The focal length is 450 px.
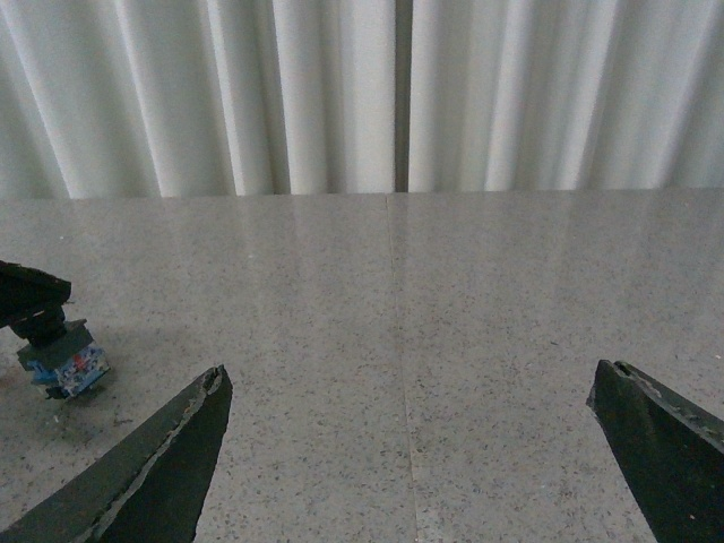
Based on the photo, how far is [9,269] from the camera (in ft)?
0.809

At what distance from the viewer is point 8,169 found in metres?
0.669

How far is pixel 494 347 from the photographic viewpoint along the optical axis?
357mm

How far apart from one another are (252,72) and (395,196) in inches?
10.20

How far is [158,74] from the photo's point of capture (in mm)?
595

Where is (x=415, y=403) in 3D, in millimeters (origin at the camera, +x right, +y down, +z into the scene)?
(36, 86, 307)

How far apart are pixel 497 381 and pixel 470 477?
0.282 feet

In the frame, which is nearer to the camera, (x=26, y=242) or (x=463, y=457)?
(x=463, y=457)

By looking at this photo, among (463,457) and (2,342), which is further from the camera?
(2,342)

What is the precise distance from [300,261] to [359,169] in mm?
248

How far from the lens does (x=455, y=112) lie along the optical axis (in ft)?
2.123

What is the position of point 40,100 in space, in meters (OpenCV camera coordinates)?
(-0.433, -0.238, 0.599)

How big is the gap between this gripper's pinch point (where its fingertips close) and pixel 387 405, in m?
0.215

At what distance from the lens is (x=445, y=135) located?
0.656 meters

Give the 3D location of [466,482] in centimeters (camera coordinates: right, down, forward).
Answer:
(5.9, 11.6, 25.3)

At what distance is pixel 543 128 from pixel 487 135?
3.45 inches

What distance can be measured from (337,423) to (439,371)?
0.289 ft

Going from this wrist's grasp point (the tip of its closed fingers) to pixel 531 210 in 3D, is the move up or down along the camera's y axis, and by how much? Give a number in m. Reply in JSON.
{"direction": "up", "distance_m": 0.111}

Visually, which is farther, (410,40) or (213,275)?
(410,40)

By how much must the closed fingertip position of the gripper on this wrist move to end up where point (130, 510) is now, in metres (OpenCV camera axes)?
(-0.041, 0.011, -0.036)

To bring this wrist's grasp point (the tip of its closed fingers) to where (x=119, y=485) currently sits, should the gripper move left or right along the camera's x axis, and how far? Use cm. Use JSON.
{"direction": "left", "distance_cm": 4.3}

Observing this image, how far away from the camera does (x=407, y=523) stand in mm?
233

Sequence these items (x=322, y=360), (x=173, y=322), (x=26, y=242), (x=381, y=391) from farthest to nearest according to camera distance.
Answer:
(x=26, y=242), (x=173, y=322), (x=322, y=360), (x=381, y=391)

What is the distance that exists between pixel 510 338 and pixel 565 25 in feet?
1.527

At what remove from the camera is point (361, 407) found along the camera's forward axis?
0.303 meters

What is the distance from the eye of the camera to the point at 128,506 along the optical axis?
6.4cm

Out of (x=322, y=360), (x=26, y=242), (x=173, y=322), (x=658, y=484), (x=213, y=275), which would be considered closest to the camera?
(x=658, y=484)
